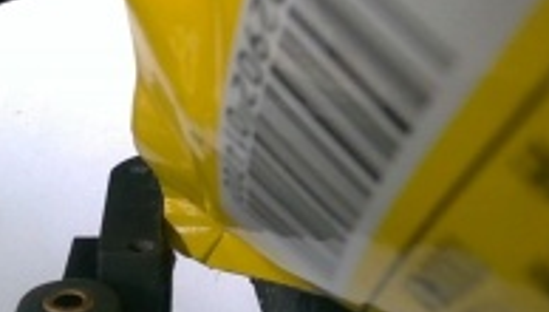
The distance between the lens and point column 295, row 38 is 2.2 inches.
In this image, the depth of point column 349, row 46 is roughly 2.0 inches.
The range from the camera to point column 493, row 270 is 2.4 inches.
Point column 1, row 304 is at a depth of 9.2 inches.
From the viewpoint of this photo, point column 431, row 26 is 1.8 inches away.
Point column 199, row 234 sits 3.5 inches from the camera.
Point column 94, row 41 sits 13.8 inches from the camera.
